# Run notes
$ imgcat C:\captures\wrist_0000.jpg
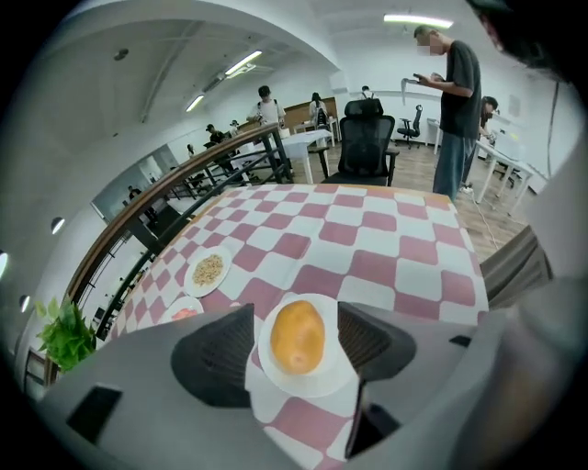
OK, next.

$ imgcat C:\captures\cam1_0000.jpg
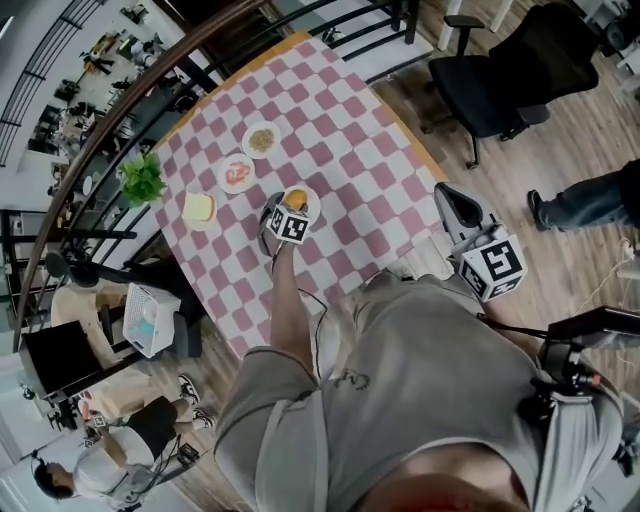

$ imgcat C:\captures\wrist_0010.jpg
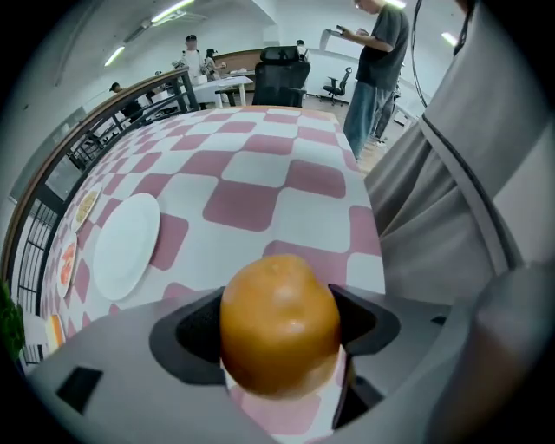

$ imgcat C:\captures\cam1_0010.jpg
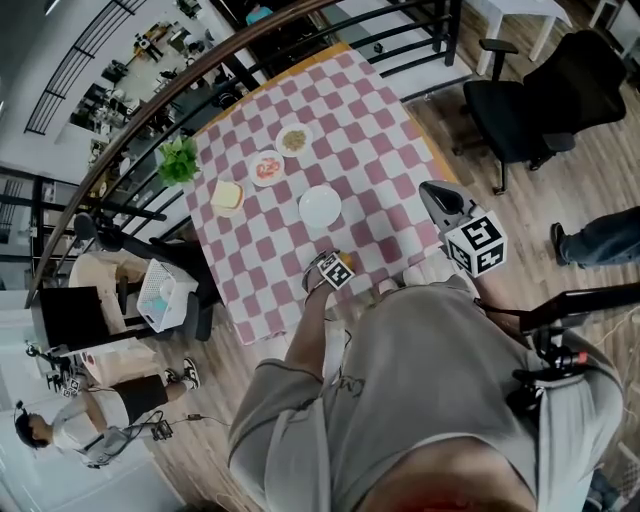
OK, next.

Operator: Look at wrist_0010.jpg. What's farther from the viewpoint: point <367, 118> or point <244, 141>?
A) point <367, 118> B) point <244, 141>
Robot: A)
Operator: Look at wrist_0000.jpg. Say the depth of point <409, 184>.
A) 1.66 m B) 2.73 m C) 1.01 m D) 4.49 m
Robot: A)
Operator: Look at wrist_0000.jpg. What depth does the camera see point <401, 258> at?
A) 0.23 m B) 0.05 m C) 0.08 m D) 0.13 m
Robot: A)
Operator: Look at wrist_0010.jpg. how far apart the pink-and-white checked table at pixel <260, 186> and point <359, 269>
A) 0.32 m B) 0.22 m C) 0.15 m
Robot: C)
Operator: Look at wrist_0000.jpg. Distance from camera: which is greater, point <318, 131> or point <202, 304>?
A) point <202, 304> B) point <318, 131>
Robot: B)
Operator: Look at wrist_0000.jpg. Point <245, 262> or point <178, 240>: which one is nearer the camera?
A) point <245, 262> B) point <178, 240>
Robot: A)
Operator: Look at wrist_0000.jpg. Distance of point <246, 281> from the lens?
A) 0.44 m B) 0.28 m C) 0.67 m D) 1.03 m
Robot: B)
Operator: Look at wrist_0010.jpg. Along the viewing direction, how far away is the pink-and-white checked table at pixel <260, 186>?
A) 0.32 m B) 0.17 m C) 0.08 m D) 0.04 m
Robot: B)
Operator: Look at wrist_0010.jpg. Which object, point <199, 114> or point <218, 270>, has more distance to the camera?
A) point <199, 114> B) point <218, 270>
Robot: A)
